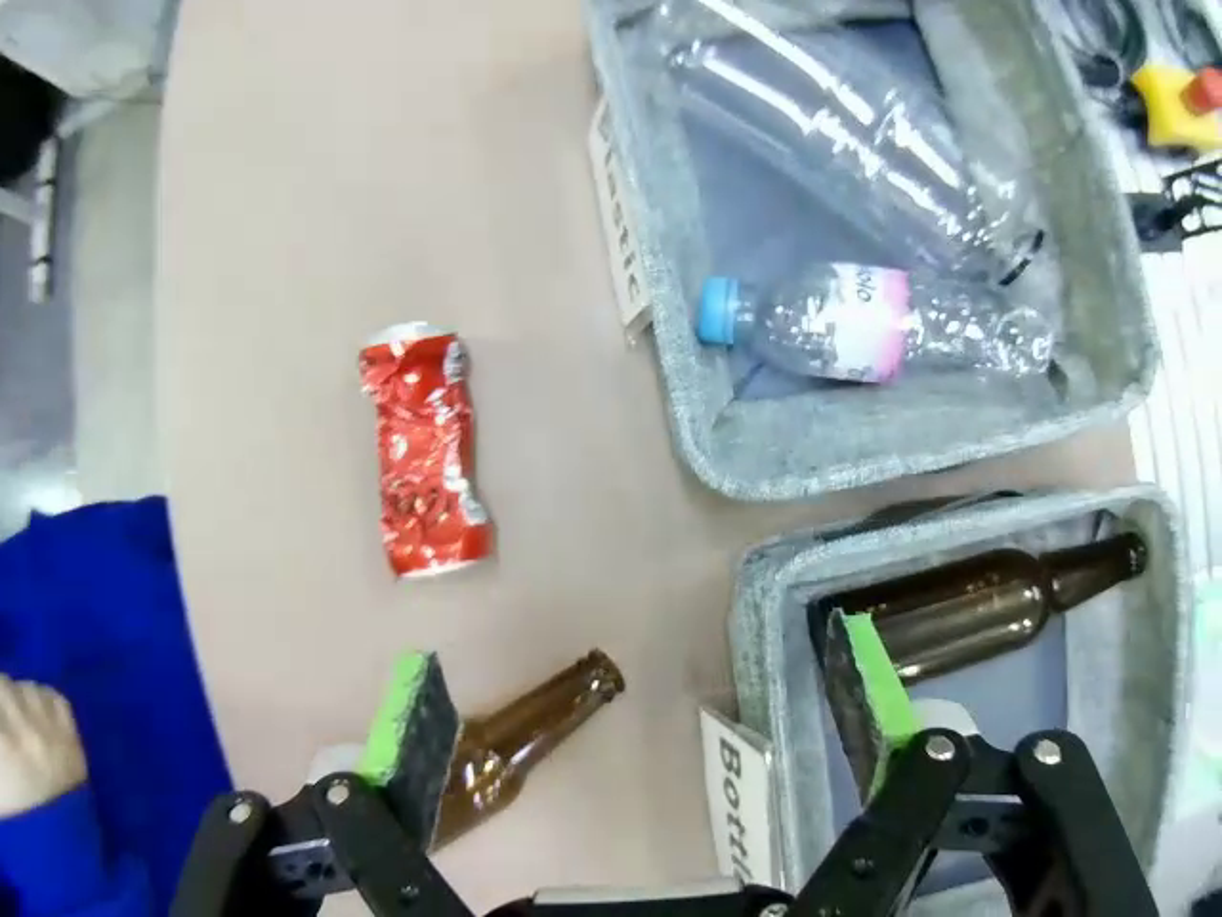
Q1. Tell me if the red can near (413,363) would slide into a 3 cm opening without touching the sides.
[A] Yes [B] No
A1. B

